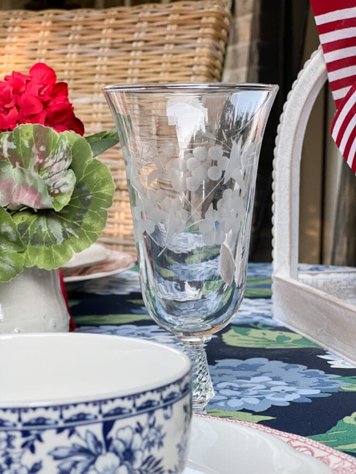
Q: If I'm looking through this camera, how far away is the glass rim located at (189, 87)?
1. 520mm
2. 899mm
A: 1
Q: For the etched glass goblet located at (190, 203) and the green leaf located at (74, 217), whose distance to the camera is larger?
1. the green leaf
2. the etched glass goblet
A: 1
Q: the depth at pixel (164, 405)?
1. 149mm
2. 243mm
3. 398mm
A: 3
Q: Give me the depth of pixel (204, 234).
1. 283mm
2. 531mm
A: 2
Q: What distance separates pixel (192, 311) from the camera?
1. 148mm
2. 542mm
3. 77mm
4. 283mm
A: 2
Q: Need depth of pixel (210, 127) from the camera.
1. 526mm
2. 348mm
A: 1
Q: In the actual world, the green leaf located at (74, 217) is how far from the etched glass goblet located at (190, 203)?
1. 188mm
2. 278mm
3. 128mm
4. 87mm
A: 3
